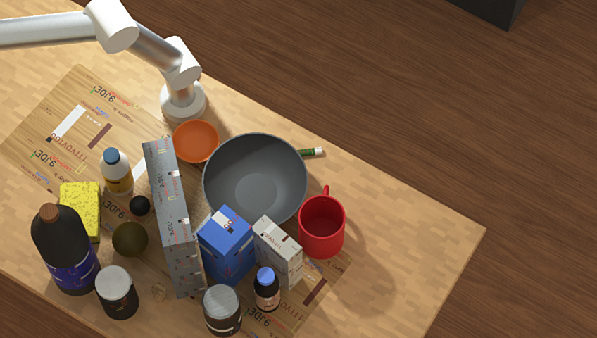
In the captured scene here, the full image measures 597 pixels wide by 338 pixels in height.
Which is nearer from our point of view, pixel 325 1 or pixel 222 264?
pixel 222 264

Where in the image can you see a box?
[277, 252]

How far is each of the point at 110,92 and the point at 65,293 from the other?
0.416 m

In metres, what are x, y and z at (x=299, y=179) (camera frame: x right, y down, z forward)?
(0.002, 0.019, 2.503)

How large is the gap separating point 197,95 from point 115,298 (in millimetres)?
463

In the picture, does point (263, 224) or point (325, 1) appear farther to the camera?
point (325, 1)

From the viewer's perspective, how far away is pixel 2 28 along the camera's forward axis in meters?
2.198

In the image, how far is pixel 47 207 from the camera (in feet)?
7.156

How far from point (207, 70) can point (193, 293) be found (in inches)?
49.58

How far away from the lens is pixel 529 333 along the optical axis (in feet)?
10.825

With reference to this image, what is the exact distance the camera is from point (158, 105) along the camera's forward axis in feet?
8.534

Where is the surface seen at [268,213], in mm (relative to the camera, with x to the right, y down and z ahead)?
(-56, 84, 2503)

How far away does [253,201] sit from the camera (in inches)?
99.02

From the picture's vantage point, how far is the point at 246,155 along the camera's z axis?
253.6 centimetres

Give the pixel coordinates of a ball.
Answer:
[129,239]

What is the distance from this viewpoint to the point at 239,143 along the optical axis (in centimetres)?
252.0

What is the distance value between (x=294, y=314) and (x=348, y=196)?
0.252 metres

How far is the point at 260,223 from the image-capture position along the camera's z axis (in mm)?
2326

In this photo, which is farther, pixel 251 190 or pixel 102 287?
pixel 251 190
